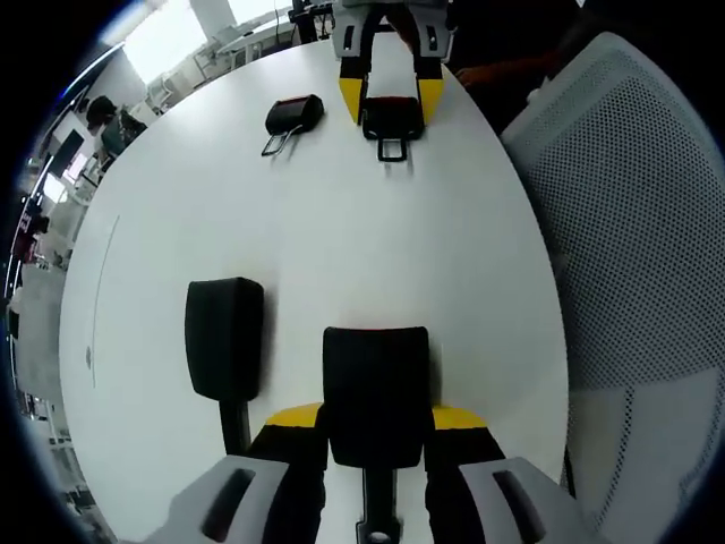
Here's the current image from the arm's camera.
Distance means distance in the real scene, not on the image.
**I'd like to know the distance between the spot at column 325, row 88 and the spot at column 310, row 292.**
roughly 258 mm

**Say which is more distant from the camera: the spot at column 310, row 292 or the spot at column 282, row 128.**
the spot at column 282, row 128

**The spot at column 341, row 342 and the spot at column 325, row 88: which of them is farther from the lens?**
the spot at column 325, row 88

**Ranking the spot at column 431, row 188 and the spot at column 392, row 334 by distance from the camera, which comes out farther?**
the spot at column 431, row 188

**Say how far the spot at column 392, row 334 is from the spot at column 573, row 289.**
roughly 158 mm

**Tell me the distance from the viewpoint to the spot at column 573, row 289.**
roughly 143 mm

